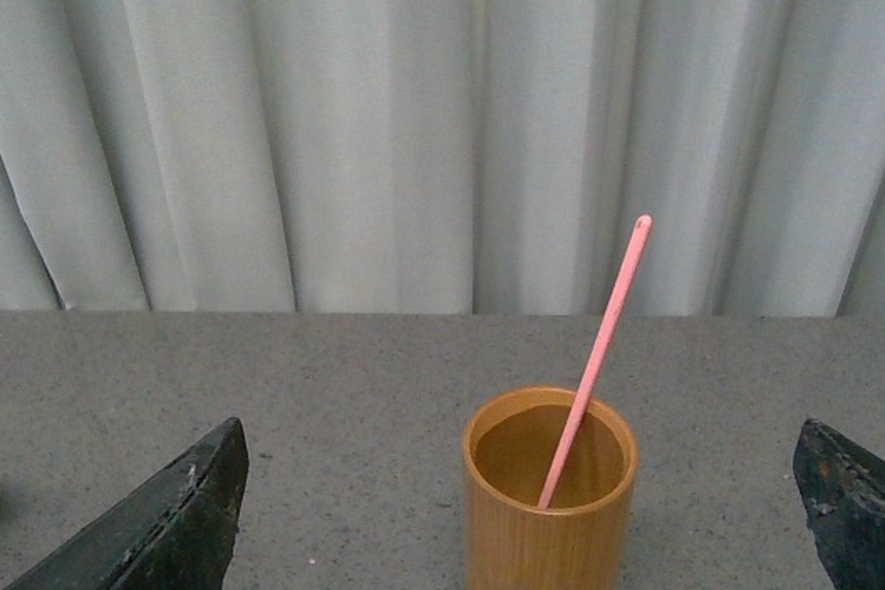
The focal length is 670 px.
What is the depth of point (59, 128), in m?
0.54
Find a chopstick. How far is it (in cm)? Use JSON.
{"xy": [595, 361], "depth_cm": 31.4}
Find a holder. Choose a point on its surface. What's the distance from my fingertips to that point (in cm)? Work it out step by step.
Where the fingertips would meet: pixel (505, 436), depth ≈ 10.0 cm
Holder: pixel (550, 564), depth ≈ 29.3 cm
Forward = object depth - fingertip depth = 29.3 - 10.0 = 19.3 cm
Right of the fingertips ≈ 3.5 cm
Down from the fingertips ≈ 10.0 cm
Total distance = √(forward² + right² + down²) = √(19.3² + 3.5² + 10.0²) = 22.0 cm
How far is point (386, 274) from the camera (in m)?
0.62
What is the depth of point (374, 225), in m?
0.59
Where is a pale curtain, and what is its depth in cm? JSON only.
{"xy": [337, 93], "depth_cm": 53.7}
